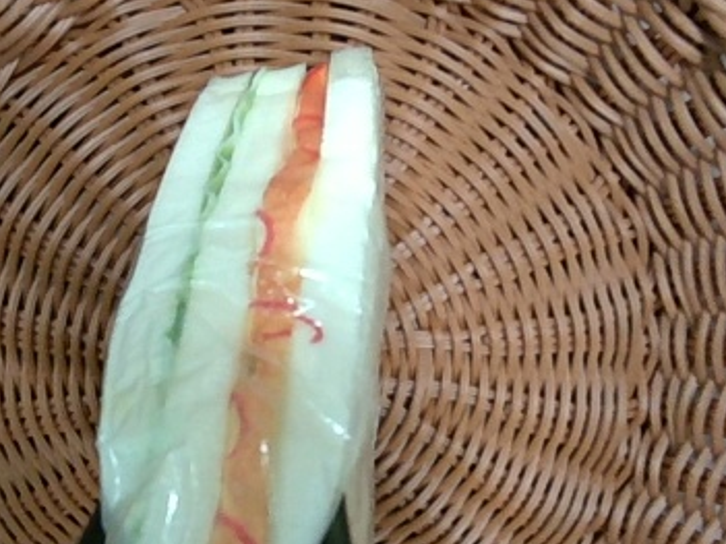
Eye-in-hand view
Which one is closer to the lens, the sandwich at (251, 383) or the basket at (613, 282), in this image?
sandwich
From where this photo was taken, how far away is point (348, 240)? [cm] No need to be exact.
16
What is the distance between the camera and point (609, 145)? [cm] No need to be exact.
24
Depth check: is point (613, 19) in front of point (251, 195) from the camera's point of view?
No
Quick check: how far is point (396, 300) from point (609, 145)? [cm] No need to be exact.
7
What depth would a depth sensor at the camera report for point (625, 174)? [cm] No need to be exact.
24
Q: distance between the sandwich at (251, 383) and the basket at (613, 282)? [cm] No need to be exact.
13
